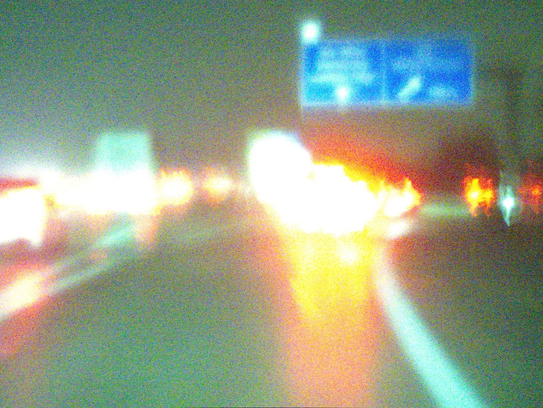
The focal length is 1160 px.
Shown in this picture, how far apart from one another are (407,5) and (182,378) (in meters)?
47.2

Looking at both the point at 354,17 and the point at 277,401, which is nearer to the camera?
the point at 277,401

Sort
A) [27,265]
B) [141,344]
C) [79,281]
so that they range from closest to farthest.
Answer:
[141,344] → [79,281] → [27,265]

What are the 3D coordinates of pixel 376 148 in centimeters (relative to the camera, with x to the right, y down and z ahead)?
(496, -261, 5517)

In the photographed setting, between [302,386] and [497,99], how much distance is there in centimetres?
4718

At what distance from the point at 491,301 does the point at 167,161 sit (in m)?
40.3

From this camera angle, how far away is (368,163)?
181 feet

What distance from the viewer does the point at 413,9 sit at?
5446 centimetres

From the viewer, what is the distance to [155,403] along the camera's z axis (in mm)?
8305

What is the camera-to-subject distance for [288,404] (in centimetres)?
806

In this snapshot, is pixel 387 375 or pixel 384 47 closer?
pixel 387 375

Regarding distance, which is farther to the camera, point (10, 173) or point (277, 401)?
point (10, 173)

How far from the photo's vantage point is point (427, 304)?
15013 mm

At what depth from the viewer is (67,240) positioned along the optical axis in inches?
853

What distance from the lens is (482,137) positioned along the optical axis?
54.6 metres

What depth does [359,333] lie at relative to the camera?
1208cm

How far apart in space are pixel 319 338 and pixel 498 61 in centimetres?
4486

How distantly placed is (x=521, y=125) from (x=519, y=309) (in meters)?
41.1

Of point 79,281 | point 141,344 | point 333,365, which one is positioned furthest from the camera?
point 79,281

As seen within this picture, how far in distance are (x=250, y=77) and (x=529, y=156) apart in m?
13.6

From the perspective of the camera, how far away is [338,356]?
34.7 feet

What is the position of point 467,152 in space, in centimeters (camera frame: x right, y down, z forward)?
(922, -241, 5479)

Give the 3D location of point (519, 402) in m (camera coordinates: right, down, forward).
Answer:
(1.80, 1.42, 8.45)
